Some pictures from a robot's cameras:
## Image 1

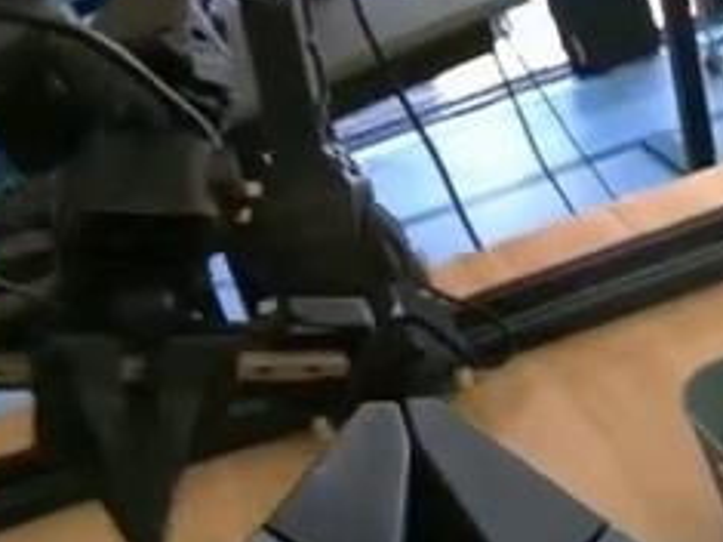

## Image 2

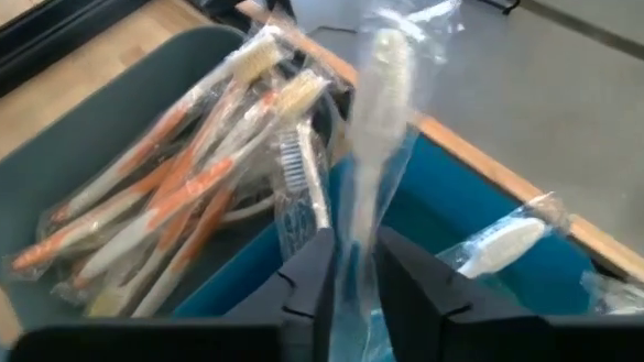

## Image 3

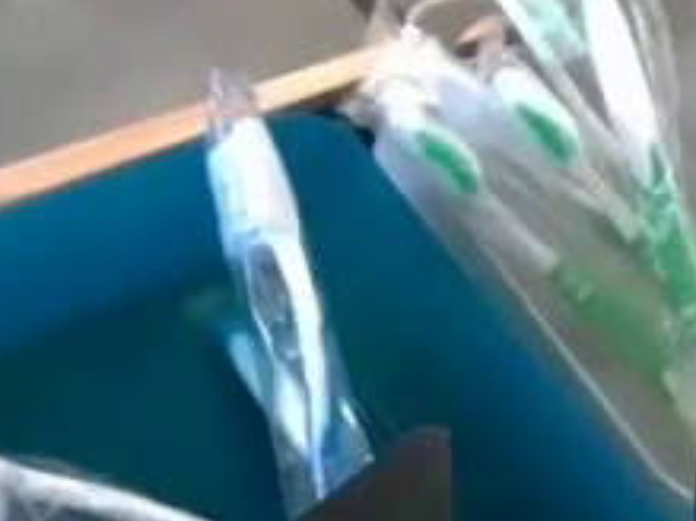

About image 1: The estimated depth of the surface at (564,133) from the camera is 133 inches.
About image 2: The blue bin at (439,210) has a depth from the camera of 9 inches.
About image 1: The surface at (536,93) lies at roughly 150 inches from the camera.
